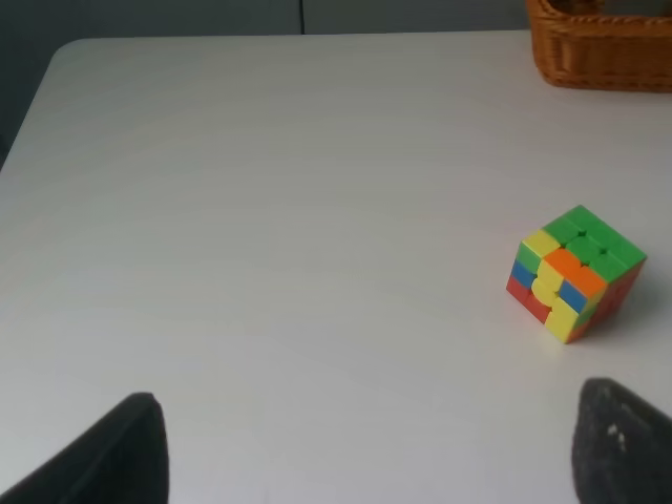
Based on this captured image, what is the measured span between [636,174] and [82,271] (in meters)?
0.467

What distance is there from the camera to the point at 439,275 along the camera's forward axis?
48.9 centimetres

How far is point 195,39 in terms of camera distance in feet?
2.262

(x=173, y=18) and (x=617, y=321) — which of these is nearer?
(x=617, y=321)

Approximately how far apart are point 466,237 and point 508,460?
18.0 cm

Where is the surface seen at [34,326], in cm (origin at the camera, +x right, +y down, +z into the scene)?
(-21.4, 5.5, 45.9)

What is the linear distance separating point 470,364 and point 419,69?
339 millimetres

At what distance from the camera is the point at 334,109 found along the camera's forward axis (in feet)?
2.016

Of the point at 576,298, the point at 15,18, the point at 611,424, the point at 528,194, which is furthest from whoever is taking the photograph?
the point at 15,18

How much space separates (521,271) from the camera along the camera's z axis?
0.451 meters

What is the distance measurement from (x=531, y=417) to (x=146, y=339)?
0.266 meters

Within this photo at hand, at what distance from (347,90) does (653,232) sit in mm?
305

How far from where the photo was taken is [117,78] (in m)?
0.644

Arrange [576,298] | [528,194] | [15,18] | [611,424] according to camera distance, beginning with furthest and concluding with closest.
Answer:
[15,18]
[528,194]
[576,298]
[611,424]

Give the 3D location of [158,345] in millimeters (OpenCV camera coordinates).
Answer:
(-124, 68, 449)

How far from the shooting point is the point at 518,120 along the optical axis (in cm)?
60.6

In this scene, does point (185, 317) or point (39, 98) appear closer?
point (185, 317)

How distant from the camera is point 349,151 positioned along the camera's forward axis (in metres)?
0.577

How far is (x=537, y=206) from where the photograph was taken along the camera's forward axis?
0.535 m

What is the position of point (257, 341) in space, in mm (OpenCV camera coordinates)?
(-54, 66, 451)

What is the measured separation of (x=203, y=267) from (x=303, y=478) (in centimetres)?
18.2

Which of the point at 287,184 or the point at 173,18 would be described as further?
the point at 173,18

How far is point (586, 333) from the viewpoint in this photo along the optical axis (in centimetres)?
45.6
